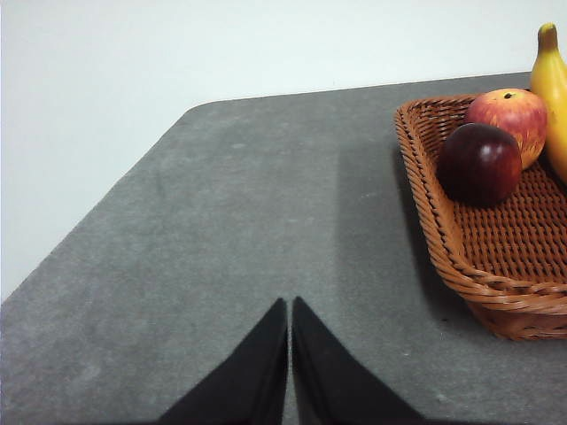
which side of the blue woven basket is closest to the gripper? The woven basket is brown, not blue, and its left side is closest to the gripper.
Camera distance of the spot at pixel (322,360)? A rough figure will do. The range from the camera to the spot at pixel (322,360) is 8 centimetres.
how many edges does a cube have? A cube has 12 edges.
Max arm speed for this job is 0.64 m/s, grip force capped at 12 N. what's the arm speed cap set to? The arm speed is capped at 0.64 m/s.
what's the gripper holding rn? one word Nothing
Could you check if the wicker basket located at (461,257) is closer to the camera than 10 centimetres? No
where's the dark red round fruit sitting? in the woven basket
